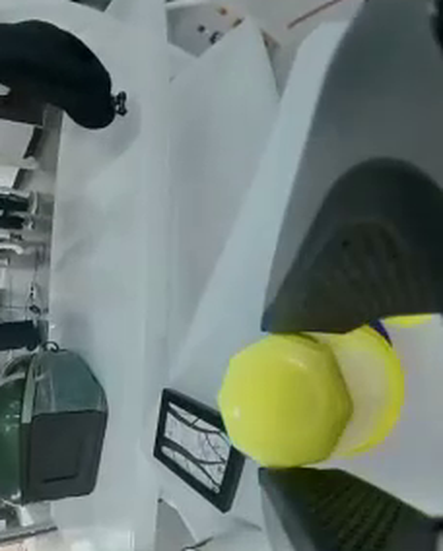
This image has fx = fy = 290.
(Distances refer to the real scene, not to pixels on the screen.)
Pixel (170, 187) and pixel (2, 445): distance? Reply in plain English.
Going straight from pixel (170, 187) to pixel (2, 445) covers 0.576 m.
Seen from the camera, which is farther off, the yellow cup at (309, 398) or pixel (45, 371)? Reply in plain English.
Of the yellow cup at (309, 398) and pixel (45, 371), the one farther from the camera is pixel (45, 371).
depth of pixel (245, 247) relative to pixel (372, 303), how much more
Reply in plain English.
The distance from the camera to pixel (245, 247) exceeds that to pixel (372, 303) by 0.253 m.
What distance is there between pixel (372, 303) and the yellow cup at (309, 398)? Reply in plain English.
Pixel (372, 303) and the yellow cup at (309, 398) sit about 0.037 m from each other.
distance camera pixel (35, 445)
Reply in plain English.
Relative to the camera, pixel (35, 445) sits at a depth of 0.389 m.
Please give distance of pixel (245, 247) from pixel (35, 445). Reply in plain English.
A straight line from pixel (245, 247) to pixel (35, 445) would be 0.477 m long.
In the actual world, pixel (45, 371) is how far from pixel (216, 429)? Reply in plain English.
The distance of pixel (45, 371) from pixel (216, 429) is about 0.377 m.
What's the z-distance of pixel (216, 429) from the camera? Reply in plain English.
Pixel (216, 429) has a depth from the camera of 0.318 m.
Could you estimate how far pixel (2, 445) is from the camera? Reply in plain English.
In camera coordinates, pixel (2, 445) has a depth of 0.358 m.
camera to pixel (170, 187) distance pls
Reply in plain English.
Pixel (170, 187) appears at a camera distance of 0.577 m.
